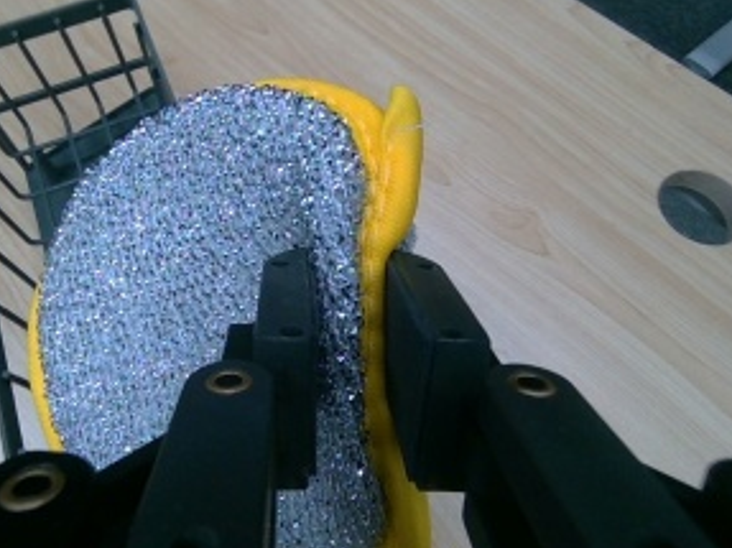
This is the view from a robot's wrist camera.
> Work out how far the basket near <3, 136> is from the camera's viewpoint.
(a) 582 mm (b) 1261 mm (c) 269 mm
c
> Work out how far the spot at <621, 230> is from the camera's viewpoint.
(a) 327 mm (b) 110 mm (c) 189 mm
a
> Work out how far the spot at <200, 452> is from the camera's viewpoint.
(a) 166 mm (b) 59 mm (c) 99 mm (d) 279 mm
b
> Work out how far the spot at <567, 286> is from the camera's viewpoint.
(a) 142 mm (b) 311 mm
b
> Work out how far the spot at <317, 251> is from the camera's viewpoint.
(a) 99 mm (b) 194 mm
a
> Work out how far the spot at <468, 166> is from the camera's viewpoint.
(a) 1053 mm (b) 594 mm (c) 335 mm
c
